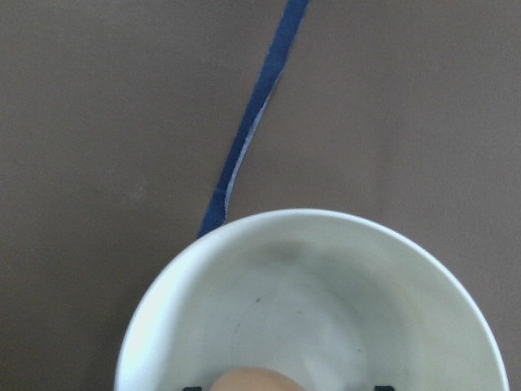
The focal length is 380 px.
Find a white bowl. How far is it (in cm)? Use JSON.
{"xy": [309, 276], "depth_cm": 16.1}
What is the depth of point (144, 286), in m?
0.175
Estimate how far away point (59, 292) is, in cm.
17.9
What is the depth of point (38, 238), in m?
0.182
